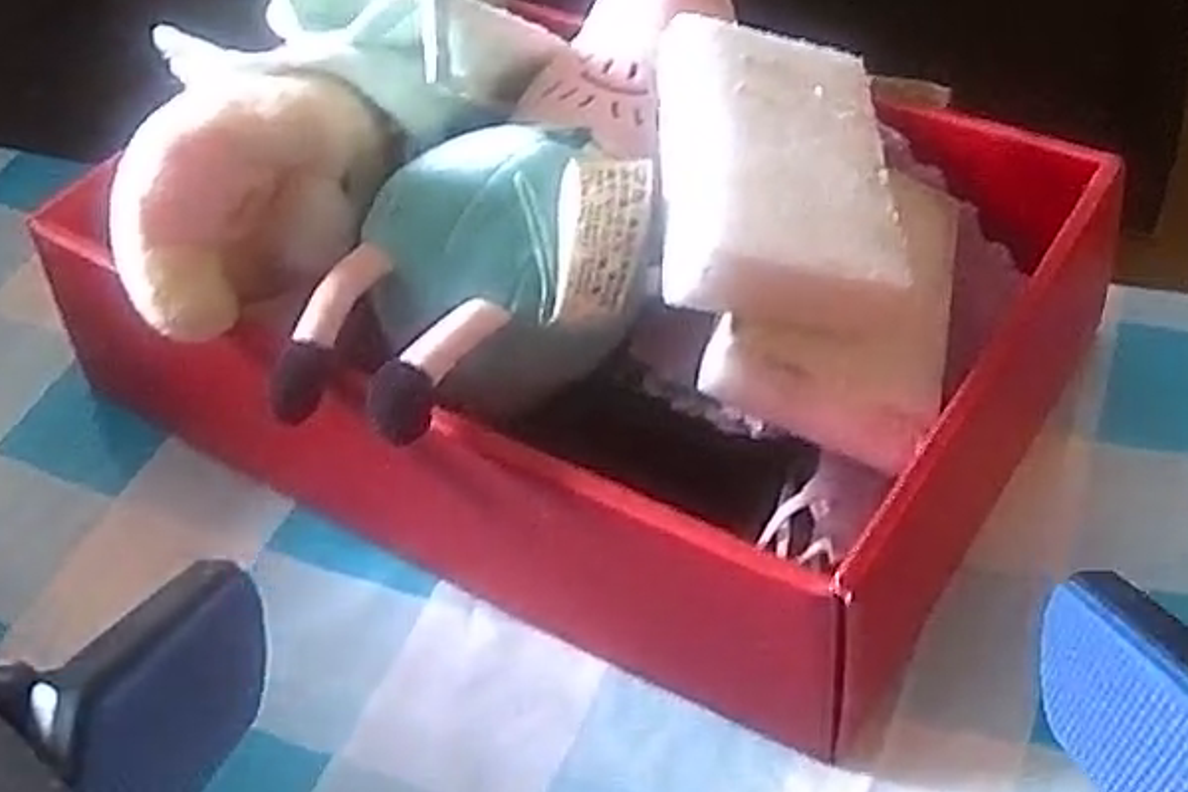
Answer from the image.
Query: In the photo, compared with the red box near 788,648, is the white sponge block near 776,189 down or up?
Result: up
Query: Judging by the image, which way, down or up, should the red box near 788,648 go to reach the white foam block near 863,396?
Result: up
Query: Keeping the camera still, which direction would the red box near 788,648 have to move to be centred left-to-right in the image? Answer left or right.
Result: left
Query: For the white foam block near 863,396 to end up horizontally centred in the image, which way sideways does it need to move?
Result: left
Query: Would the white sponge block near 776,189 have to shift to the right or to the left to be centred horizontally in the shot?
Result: left
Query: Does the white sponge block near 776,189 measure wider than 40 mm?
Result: yes
